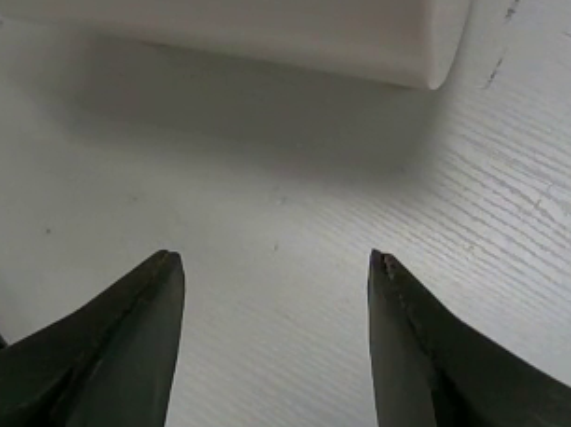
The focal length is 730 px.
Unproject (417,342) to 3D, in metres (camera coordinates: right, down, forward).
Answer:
(0.018, 0.017, 0.098)

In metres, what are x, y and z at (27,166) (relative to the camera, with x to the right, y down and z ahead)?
(-0.134, -0.024, 0.381)

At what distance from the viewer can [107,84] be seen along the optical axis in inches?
14.80

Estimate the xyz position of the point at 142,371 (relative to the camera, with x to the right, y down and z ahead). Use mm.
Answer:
(-22, 25, 115)

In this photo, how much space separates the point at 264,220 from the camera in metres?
0.346

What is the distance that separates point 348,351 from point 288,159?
0.306 ft

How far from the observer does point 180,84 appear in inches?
14.42

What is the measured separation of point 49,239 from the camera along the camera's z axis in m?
0.372

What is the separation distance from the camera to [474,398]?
7.8cm

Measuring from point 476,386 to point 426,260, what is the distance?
0.248 metres

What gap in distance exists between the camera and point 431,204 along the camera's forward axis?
1.079ft

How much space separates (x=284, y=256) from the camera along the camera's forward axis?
342mm

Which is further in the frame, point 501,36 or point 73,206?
point 73,206

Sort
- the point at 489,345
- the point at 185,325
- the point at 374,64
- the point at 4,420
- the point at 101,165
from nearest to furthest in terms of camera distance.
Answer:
the point at 4,420 < the point at 489,345 < the point at 374,64 < the point at 185,325 < the point at 101,165

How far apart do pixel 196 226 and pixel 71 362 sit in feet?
0.870

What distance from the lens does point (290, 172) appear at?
347mm

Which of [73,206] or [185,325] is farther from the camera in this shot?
[73,206]

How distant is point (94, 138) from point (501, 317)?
21.6cm

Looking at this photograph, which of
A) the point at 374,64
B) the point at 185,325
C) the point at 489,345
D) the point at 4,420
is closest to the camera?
the point at 4,420

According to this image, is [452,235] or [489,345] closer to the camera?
[489,345]

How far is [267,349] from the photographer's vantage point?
338 millimetres

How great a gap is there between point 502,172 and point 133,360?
0.816 feet

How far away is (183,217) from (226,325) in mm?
56
